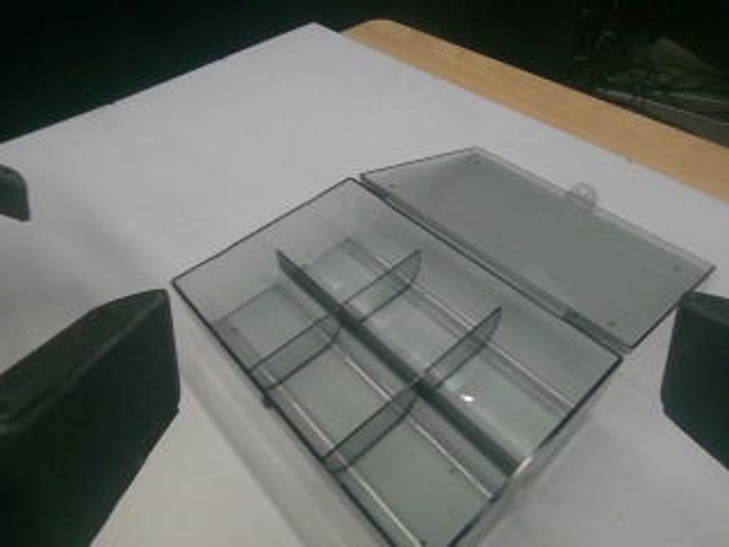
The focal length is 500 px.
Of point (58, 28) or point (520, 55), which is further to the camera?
point (520, 55)

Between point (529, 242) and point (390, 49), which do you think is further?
point (390, 49)

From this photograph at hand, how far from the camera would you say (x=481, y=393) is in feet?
0.82

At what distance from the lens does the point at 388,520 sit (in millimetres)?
212

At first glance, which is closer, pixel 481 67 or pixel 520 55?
pixel 481 67

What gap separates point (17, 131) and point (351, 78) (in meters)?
0.35

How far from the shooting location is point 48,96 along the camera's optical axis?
51.0 cm

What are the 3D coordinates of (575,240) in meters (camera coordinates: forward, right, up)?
(0.316, 0.135, 0.021)

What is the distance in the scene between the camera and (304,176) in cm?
38.3

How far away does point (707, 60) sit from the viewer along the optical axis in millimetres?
1609

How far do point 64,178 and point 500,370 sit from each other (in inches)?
14.46

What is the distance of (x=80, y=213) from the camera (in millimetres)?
369

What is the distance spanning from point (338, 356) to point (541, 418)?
106mm

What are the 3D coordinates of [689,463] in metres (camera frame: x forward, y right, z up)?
(0.221, 0.146, -0.086)

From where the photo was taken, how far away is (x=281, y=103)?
0.46 m

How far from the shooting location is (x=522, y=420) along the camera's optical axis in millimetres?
239

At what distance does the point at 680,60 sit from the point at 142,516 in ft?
7.29

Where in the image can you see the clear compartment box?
(395, 354)
